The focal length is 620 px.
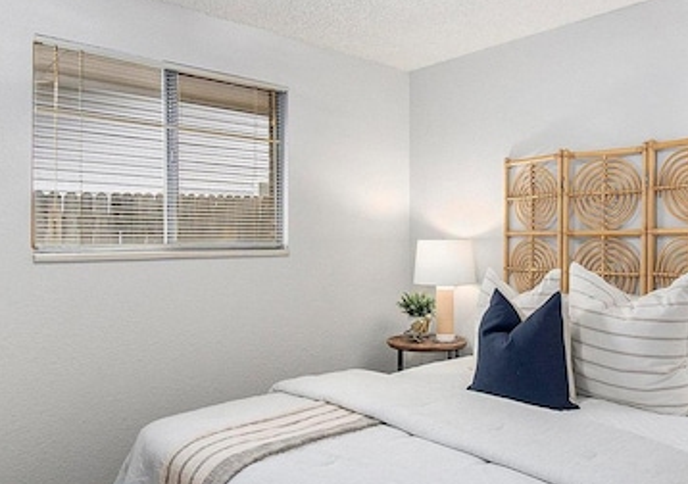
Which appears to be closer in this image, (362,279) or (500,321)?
(500,321)

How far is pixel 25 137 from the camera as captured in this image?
2.72 meters

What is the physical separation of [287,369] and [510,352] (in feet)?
4.89

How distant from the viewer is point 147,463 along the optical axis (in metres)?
2.12

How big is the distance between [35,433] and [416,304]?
203 cm

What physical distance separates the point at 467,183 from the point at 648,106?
3.75ft

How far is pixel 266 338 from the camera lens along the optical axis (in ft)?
11.1

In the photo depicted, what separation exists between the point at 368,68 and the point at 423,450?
2682 mm

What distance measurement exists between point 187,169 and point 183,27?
2.23 ft

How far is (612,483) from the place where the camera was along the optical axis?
4.92ft

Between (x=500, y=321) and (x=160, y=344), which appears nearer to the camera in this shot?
(x=500, y=321)

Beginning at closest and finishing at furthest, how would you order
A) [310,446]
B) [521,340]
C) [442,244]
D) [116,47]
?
[310,446], [521,340], [116,47], [442,244]

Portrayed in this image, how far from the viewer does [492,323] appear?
2.53 metres

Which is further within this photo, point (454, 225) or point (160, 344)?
point (454, 225)

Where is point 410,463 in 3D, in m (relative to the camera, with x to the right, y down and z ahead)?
(0.19, 0.64, 1.74)

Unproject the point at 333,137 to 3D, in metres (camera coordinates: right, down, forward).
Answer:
(-0.05, -0.61, 3.73)

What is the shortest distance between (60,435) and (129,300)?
2.12 feet

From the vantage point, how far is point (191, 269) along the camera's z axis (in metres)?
3.15

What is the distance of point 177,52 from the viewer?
10.3ft

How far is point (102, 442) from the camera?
2.85 metres

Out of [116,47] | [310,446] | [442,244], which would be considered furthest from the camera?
[442,244]

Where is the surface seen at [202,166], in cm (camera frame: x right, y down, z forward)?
(-71, -38, 330)

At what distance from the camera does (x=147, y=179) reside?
10.2ft
